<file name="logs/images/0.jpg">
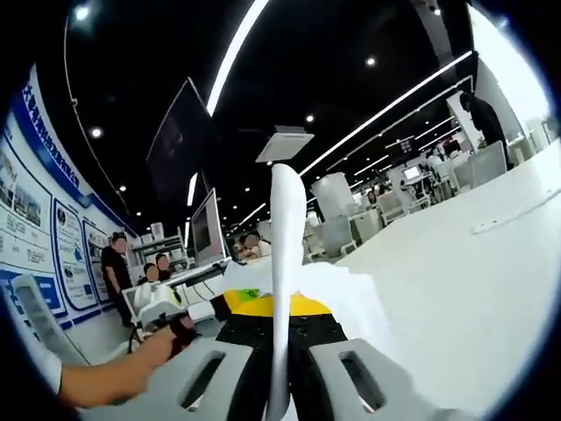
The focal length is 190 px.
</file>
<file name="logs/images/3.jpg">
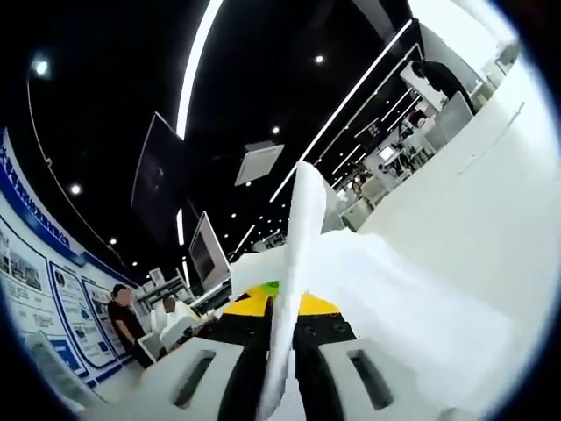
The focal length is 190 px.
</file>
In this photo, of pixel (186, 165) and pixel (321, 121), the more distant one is pixel (321, 121).
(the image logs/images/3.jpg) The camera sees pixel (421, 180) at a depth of fifty-two centimetres.
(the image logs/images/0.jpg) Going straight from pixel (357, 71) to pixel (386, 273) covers three hundred twenty-eight centimetres.
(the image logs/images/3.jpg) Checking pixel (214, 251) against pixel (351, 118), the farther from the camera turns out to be pixel (351, 118).
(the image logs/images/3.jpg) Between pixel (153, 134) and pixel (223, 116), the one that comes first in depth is pixel (153, 134).
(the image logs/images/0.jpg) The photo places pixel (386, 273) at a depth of thirty-two centimetres.
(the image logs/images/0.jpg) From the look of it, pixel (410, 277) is twenty-four centimetres from the camera.
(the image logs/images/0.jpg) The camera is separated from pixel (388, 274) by thirty centimetres.
